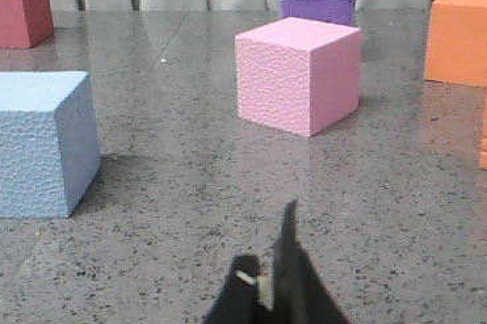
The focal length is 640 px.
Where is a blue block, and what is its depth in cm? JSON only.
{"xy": [17, 133], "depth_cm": 31.4}
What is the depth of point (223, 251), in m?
0.300
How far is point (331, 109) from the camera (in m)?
0.429
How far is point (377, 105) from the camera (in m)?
0.468
